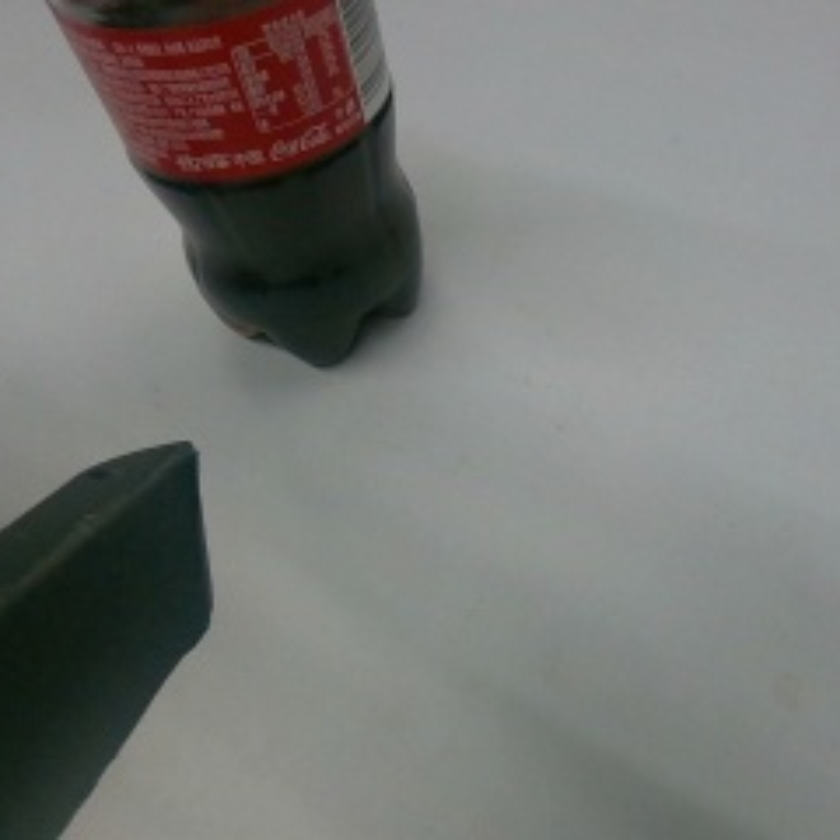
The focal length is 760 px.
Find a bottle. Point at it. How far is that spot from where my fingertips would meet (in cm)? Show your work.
Where the fingertips would meet: at (562, 463), depth ~ 11.2 cm
Bottle: at (288, 173), depth ~ 15.6 cm
Forward = object depth - fingertip depth = 15.6 - 11.2 = 4.4 cm
Right of the fingertips ~ -5.3 cm
Down from the fingertips ~ -5.7 cm
Total distance = sqrt(forward**2 + right**2 + down**2) = sqrt(4.4**2 + (-5.3)**2 + (-5.7)**2) = 8.9 cm
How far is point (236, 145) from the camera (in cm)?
14.8
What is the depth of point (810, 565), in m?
0.162
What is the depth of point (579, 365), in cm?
19.9
